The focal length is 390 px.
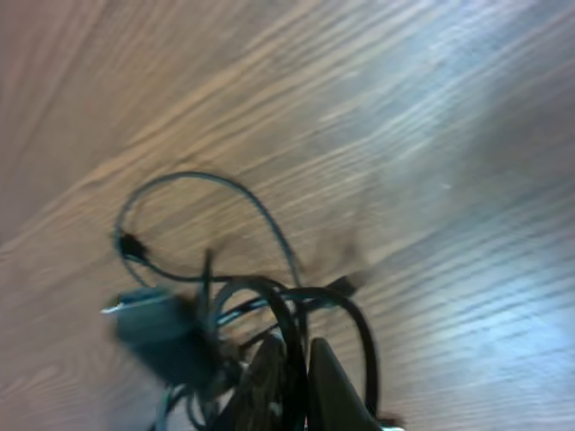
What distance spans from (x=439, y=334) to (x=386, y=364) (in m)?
0.051

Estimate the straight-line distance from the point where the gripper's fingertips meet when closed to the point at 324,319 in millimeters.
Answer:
219

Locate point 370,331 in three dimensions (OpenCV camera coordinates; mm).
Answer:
(63, 87, 291)

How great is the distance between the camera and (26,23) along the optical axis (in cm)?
34.3

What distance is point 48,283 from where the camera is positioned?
463mm

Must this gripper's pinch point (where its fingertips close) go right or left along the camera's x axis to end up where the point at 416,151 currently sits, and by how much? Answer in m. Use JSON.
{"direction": "right", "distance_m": 0.075}

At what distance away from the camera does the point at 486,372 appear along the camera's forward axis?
0.261m

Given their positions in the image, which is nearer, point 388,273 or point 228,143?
point 388,273

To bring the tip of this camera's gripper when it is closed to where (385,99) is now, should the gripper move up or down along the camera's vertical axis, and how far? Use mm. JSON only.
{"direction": "up", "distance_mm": 105}

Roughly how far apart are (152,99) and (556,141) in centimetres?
27.9

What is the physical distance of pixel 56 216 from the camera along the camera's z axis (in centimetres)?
41.5

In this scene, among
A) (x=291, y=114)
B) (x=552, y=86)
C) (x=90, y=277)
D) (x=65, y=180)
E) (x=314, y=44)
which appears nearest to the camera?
(x=552, y=86)

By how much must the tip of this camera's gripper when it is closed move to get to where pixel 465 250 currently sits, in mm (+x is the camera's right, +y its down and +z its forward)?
(109, -12, 146)

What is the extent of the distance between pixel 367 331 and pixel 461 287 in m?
0.080

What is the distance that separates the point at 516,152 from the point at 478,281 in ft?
0.278

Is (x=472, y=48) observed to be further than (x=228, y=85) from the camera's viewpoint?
No

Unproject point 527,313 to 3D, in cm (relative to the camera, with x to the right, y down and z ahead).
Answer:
(15.1, 6.1, 23.6)

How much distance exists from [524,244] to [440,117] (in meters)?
0.091

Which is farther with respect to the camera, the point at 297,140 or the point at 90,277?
the point at 90,277

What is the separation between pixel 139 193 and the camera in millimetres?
350

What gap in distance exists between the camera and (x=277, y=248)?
0.304 m

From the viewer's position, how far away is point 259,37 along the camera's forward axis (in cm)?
25.6

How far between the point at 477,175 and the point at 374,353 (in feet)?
0.512

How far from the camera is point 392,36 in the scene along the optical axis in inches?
8.67

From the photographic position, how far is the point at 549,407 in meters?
0.250

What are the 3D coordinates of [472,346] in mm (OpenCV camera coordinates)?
(127, 90, 260)

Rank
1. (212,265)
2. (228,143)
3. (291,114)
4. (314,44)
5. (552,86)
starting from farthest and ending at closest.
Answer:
(212,265), (228,143), (291,114), (314,44), (552,86)
